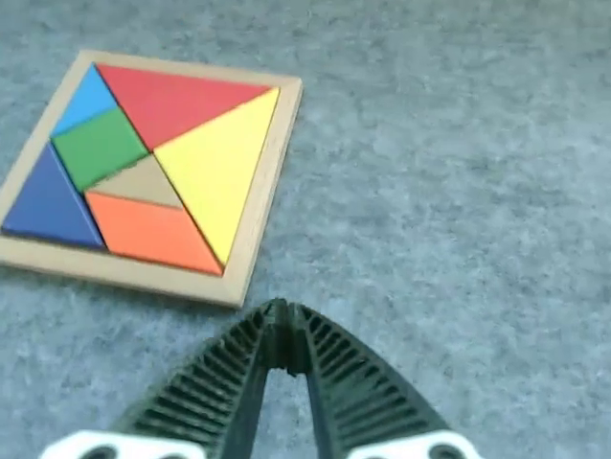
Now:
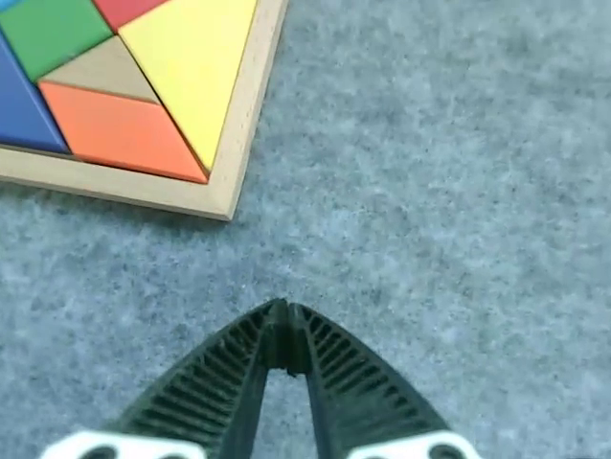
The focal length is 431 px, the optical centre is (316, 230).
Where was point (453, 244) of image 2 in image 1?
[435, 330]
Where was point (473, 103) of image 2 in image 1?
[446, 210]
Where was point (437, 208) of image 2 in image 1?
[420, 298]
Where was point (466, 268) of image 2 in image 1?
[447, 351]
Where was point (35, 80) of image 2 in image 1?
[82, 191]
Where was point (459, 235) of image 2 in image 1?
[439, 321]
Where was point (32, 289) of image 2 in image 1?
[63, 369]
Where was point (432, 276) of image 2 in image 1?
[416, 358]
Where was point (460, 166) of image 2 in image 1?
[437, 262]
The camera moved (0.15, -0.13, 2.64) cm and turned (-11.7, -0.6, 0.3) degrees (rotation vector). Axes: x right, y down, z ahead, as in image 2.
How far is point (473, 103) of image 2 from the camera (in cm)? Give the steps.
Same point in image 1: (446, 210)
Lens distortion: small
Corrected for the turn = (446, 210) rotated by (11.7, 0.6, -0.3) degrees = (455, 119)
Shift in x = 455 - 473 = -18 px
Pixels from centre = 455 - 316 = 139 px
Depth = (focal length * move right - pixels from centre * move ahead) / shift = (431 * 0.15 - 139 * 2.64) / (-18) = (64.65 - 366.96) / (-18) = -302.31 / (-18) = 16.8 cm
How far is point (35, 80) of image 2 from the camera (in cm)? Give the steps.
Same point in image 1: (82, 191)
Lens distortion: small
Corrected for the turn = (82, 191) rotated by (11.7, 0.6, -0.3) degrees = (78, 101)
Shift in x = 78 - 35 = 43 px
Pixels from centre = 78 - 316 = -238 px
Depth = (focal length * move right - pixels from centre * move ahead) / shift = (431 * 0.15 - (-238) * 2.64) / 43 = (64.65 - (-628.32)) / 43 = 692.97 / 43 = 16.1 cm
